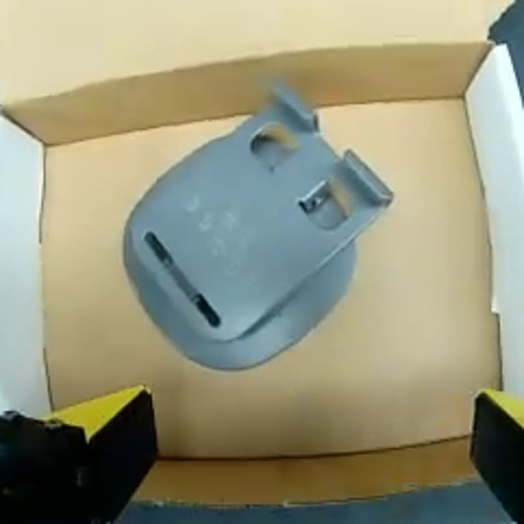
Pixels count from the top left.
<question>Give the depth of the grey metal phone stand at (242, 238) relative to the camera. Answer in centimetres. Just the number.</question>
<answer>15.2</answer>
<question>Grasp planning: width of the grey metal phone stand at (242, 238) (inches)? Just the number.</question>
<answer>3.5</answer>
